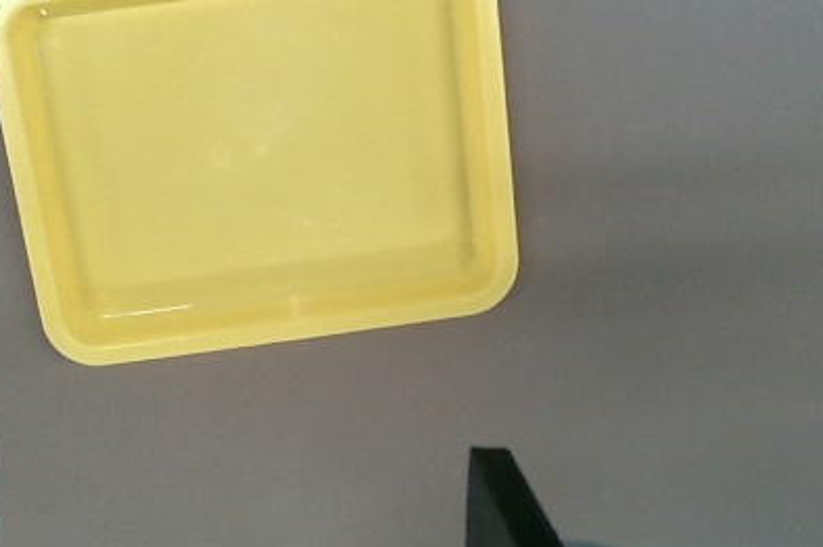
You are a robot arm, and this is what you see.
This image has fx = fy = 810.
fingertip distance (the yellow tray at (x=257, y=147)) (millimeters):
409
